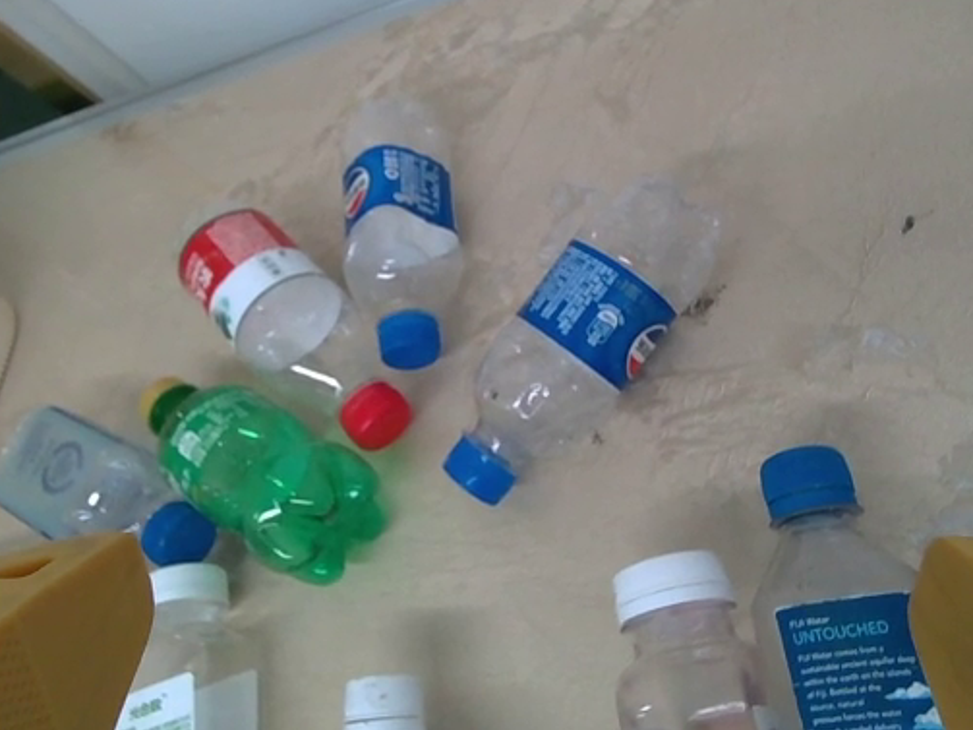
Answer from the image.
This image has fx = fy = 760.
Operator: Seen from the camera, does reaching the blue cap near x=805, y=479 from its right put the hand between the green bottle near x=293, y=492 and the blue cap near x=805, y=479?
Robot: No
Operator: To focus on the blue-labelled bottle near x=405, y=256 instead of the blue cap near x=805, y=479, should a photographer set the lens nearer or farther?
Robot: Farther
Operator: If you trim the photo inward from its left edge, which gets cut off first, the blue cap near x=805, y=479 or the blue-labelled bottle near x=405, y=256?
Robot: The blue-labelled bottle
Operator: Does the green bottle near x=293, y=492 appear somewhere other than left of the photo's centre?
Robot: No
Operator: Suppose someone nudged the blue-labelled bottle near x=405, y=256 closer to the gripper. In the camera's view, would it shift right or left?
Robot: Right
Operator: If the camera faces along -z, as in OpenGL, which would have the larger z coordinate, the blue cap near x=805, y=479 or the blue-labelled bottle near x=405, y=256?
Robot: The blue cap
